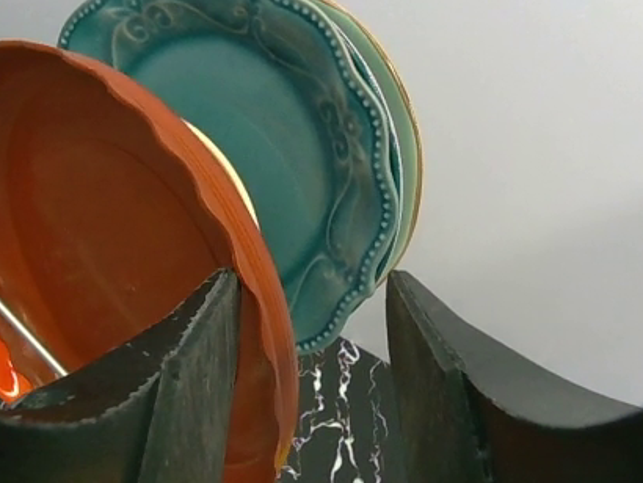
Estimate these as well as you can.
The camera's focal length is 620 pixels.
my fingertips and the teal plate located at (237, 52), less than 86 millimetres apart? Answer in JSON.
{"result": false}
